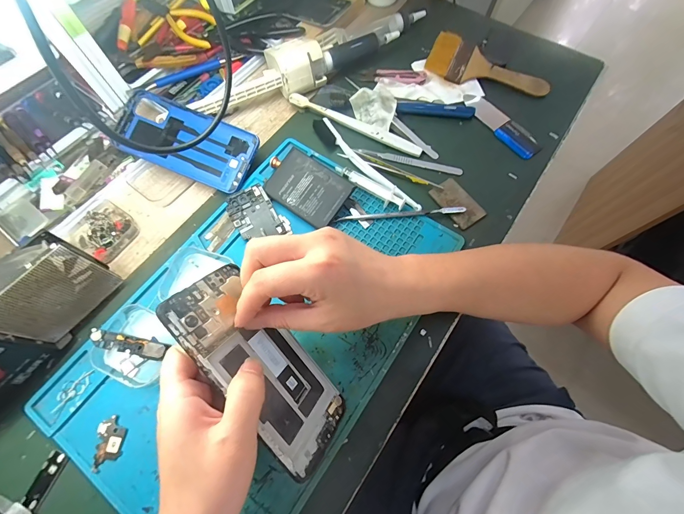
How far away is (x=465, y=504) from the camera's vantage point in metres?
0.31

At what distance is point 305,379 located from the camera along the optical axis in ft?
0.86

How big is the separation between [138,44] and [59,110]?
0.14 m

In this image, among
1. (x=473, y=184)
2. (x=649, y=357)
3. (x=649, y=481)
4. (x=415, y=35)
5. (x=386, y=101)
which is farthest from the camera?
(x=415, y=35)

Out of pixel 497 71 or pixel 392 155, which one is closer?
pixel 392 155

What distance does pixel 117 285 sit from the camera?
12.93 inches

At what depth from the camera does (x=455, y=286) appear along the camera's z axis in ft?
0.84

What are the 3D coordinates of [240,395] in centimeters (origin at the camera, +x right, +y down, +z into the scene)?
(-6.4, 8.7, 19.7)

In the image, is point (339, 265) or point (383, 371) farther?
point (383, 371)

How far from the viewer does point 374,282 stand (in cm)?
22.8

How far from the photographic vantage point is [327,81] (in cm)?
43.9

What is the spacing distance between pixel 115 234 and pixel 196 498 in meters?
0.29

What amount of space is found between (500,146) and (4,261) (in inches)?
20.22

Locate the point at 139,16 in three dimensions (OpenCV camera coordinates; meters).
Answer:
(-0.281, -0.334, 0.437)

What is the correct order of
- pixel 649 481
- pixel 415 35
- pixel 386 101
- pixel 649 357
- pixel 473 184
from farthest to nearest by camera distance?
pixel 415 35 > pixel 386 101 > pixel 473 184 > pixel 649 357 > pixel 649 481

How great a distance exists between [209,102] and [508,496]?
0.54 m

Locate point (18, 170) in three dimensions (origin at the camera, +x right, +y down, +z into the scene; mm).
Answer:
(-370, -99, 360)

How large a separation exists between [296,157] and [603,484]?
15.57 inches

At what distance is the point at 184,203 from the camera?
0.37 m

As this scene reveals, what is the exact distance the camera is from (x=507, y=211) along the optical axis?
0.35 metres

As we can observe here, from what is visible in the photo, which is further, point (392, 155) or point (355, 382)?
point (392, 155)

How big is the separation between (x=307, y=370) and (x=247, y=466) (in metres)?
0.09

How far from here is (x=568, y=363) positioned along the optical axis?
101.6 cm
